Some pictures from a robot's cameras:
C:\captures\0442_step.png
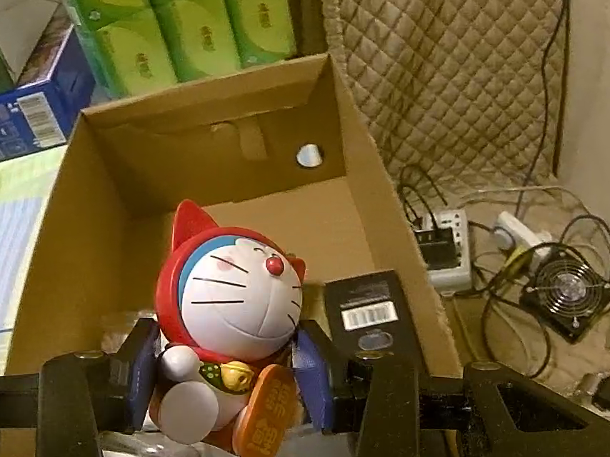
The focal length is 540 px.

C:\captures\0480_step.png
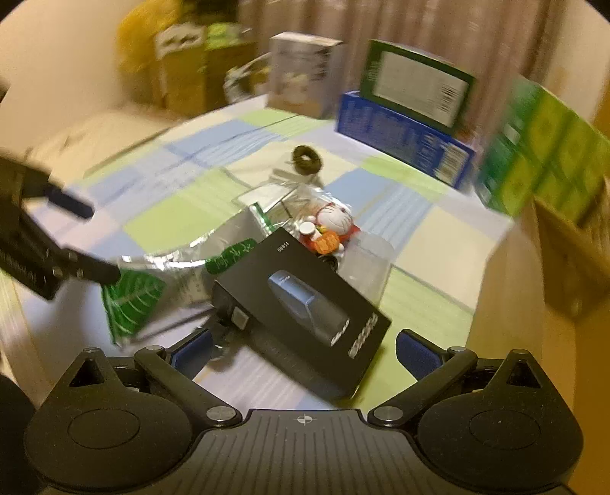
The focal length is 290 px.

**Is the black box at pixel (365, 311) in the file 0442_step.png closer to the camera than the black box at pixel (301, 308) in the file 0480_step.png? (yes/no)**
no

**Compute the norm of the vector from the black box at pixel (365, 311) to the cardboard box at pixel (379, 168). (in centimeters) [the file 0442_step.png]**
8.1 centimeters

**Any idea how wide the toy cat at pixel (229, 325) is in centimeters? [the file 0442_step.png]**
3.3 centimeters

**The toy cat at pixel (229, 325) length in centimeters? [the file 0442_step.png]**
5.8 centimeters

